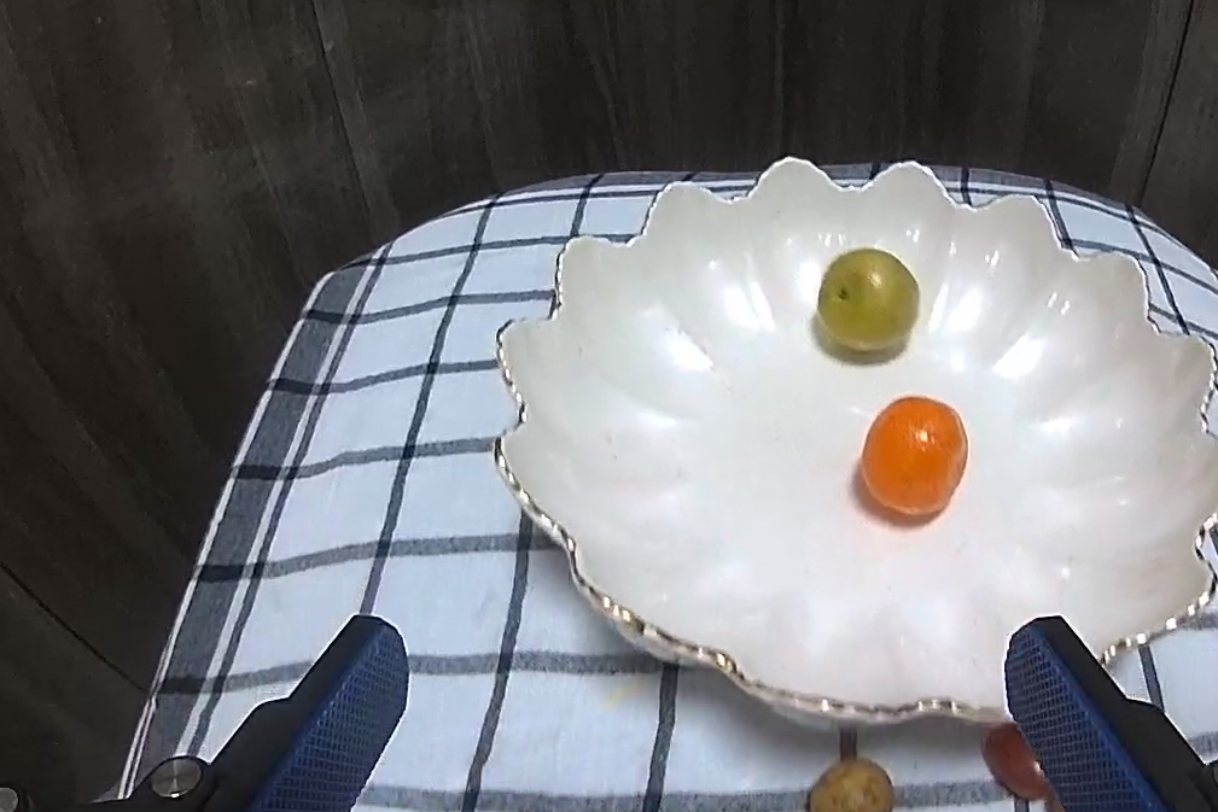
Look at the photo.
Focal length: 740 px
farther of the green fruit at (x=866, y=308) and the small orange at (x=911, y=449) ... green fruit
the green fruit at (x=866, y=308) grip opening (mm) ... 45
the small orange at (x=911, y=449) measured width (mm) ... 39
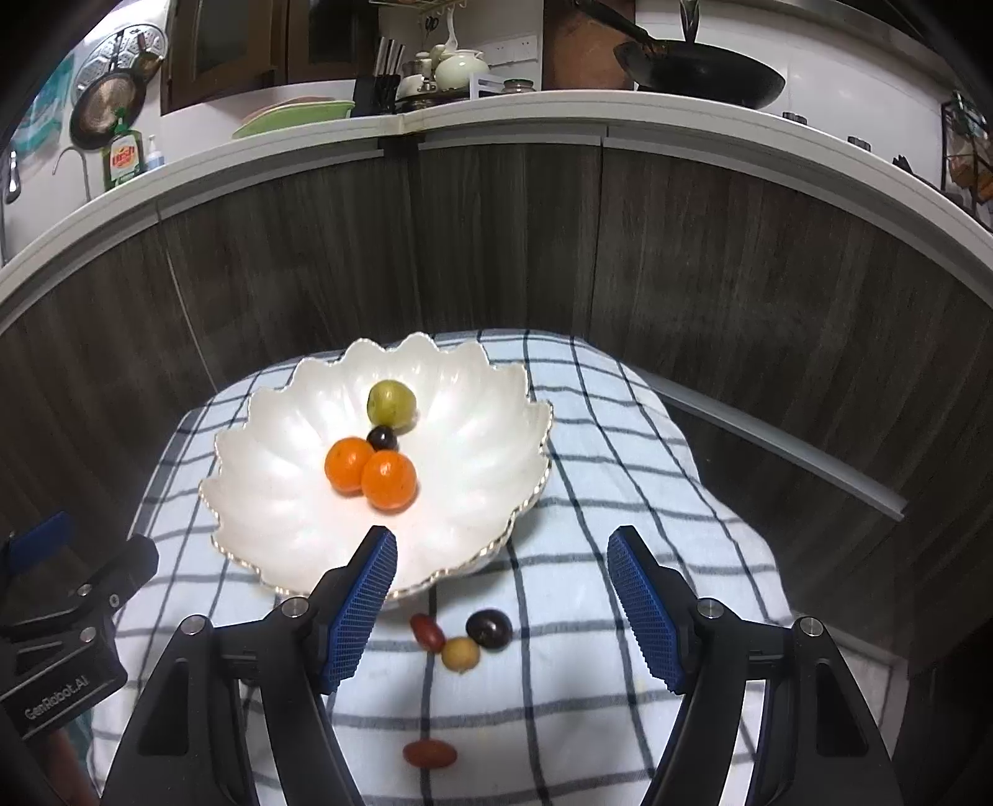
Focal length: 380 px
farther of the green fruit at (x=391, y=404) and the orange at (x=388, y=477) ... green fruit
